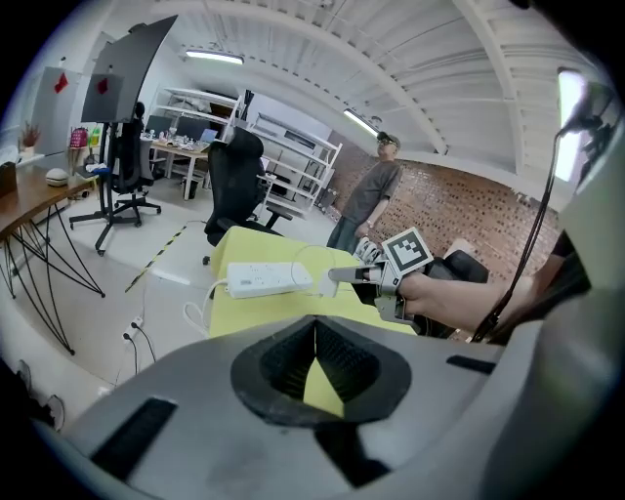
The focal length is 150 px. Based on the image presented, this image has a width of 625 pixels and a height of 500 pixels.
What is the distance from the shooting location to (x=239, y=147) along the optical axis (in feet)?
2.488

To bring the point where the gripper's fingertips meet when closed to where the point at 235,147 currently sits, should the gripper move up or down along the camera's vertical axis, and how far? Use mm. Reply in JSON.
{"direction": "up", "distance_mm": 643}

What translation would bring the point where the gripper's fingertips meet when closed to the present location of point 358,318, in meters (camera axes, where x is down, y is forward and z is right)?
(0.162, 0.284, 0.125)

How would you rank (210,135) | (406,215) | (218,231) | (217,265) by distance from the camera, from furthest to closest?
(406,215), (210,135), (218,231), (217,265)

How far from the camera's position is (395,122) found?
2.367 m

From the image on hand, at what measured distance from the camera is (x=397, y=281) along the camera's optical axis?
212 millimetres

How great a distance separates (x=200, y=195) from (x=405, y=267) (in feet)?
10.122

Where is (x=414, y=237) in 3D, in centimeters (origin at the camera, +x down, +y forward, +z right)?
(-1.2, 21.1, 16.4)

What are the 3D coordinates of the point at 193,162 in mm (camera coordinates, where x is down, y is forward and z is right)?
(-1208, 1627, -1739)

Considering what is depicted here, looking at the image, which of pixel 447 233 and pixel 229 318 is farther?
pixel 447 233

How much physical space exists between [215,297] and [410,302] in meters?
0.374

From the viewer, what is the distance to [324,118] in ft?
9.815

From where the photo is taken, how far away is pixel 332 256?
2.244 ft

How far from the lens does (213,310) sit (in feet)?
0.787

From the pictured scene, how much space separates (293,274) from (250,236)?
9.78 inches

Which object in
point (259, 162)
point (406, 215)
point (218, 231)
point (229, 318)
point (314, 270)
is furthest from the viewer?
point (406, 215)

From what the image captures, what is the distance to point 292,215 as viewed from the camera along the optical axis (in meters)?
3.476

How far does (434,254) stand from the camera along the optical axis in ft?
6.644

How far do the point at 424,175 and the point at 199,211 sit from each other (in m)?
4.073

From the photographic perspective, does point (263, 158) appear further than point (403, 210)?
No

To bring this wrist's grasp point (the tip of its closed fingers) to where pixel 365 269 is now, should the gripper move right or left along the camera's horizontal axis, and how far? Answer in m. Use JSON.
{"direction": "right", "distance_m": 0.088}

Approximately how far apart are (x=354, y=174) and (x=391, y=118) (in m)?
2.298

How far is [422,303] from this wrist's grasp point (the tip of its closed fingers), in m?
0.202

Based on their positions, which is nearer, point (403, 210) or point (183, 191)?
point (183, 191)

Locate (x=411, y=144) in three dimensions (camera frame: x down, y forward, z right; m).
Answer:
(-2.531, 2.839, 2.448)

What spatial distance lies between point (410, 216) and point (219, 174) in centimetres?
308.7

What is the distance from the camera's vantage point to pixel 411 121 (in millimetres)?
2047
